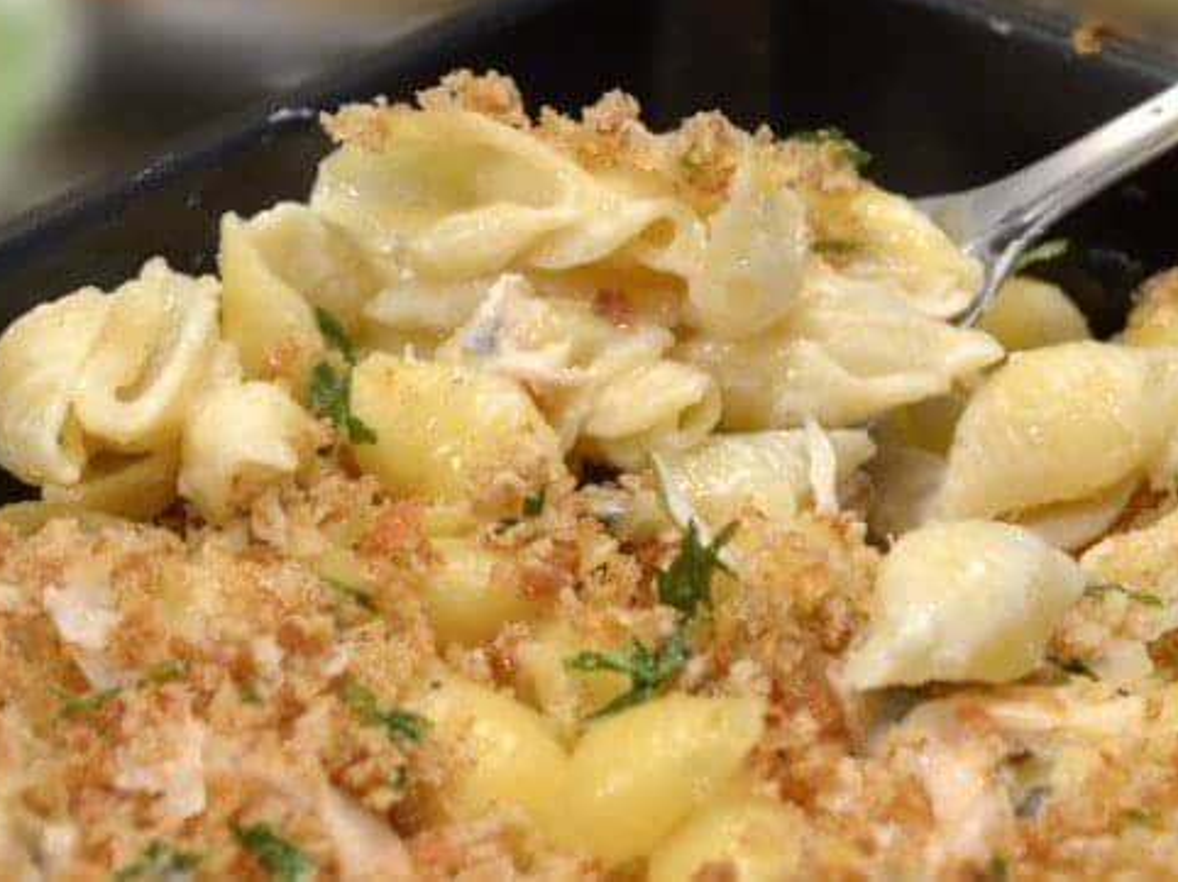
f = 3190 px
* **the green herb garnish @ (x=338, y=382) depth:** 13 inches.
